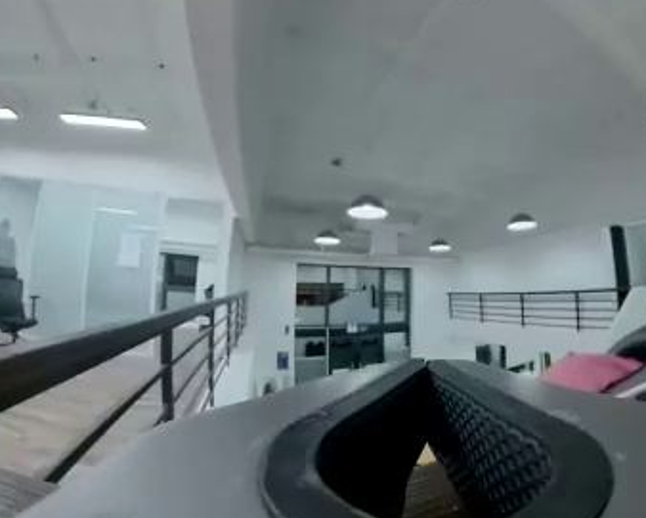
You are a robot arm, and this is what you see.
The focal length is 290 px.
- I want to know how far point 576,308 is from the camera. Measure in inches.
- Approximately 181.1 in.
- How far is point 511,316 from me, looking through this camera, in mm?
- Approximately 6459 mm.
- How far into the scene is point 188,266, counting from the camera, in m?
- Approximately 8.287 m.
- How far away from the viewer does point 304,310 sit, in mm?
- Approximately 8592 mm.
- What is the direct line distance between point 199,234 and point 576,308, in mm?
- Approximately 9060 mm.
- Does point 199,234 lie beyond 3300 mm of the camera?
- Yep.
